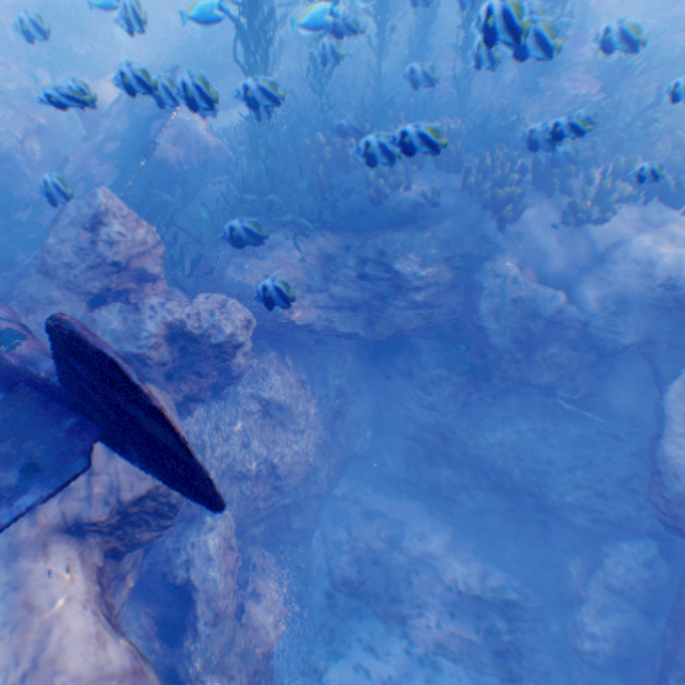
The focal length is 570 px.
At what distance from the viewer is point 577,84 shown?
13.4 meters

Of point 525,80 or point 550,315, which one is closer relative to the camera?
point 550,315

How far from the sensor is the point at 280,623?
31.3 feet

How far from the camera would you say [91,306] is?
8.17 m

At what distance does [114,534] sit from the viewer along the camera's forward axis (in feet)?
20.8

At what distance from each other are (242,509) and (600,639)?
249 inches

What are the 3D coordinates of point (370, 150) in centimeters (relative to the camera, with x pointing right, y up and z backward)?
(32, 244, -722)

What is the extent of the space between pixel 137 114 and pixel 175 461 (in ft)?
30.2

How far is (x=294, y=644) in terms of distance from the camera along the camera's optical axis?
15.6 meters

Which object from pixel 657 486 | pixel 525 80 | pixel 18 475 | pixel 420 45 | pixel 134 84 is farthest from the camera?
pixel 420 45

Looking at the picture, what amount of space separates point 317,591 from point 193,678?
31.6ft

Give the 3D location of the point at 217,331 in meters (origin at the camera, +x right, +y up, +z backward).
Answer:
(-1.75, 0.16, -7.68)

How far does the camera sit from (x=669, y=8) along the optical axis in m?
17.4

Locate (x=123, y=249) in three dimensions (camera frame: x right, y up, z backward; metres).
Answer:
(-3.23, 1.37, -7.91)

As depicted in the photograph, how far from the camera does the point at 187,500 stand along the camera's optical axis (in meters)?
8.79

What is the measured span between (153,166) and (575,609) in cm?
1219

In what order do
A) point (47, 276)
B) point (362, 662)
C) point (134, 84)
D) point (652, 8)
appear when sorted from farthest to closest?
1. point (652, 8)
2. point (362, 662)
3. point (47, 276)
4. point (134, 84)

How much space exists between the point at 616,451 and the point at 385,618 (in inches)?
223

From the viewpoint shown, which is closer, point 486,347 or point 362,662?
point 486,347

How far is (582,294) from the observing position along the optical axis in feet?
34.9

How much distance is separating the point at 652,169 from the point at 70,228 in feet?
25.4

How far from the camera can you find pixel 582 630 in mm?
10640

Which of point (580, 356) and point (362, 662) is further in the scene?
point (362, 662)
